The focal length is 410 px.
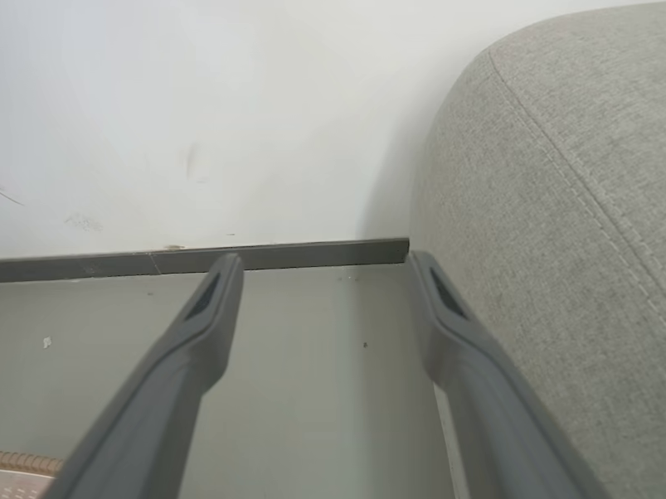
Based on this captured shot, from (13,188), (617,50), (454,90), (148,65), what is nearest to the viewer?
(617,50)

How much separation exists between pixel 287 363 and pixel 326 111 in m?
0.286

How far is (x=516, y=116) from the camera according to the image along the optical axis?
0.214 meters

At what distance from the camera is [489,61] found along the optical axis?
0.851 ft

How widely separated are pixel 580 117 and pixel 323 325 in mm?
382

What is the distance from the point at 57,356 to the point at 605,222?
58.7 cm

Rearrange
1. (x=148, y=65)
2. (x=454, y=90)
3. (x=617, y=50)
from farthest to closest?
1. (x=148, y=65)
2. (x=454, y=90)
3. (x=617, y=50)

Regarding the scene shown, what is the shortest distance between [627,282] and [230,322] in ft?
0.432

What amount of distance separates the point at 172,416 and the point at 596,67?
0.763 feet

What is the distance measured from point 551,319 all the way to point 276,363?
0.367m

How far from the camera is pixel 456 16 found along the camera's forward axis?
0.341 m

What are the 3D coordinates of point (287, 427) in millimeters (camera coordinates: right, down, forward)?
(-47, 187, 433)

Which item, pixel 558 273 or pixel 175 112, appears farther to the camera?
pixel 175 112

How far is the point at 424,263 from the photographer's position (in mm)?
104

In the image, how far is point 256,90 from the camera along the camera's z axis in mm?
388

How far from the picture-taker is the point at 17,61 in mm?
361

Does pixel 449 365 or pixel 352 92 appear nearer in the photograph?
pixel 449 365

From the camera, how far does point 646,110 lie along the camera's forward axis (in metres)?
0.171

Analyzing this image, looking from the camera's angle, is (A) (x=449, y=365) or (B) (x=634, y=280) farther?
(B) (x=634, y=280)

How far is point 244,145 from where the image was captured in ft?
1.421

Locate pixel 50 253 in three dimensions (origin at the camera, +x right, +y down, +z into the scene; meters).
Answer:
(-0.403, 0.005, 0.556)

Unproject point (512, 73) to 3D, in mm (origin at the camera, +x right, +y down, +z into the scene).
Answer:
(100, -99, 234)

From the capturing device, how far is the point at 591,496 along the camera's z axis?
0.057 metres
